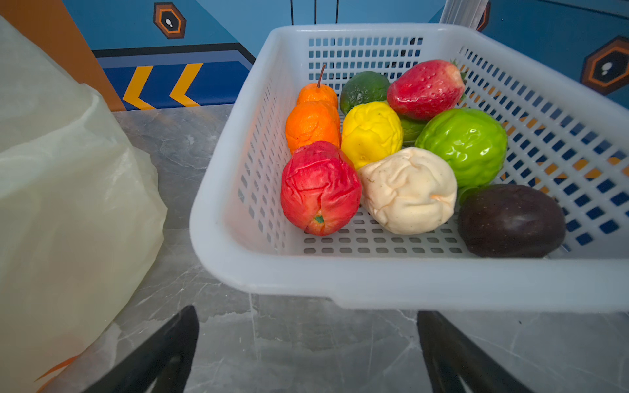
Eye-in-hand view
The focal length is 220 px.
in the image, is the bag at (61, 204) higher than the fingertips yes
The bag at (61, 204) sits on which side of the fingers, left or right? left
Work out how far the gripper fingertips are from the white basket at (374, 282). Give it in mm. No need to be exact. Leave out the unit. 36
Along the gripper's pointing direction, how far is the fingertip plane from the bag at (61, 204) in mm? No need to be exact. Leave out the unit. 36
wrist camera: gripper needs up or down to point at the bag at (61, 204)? up
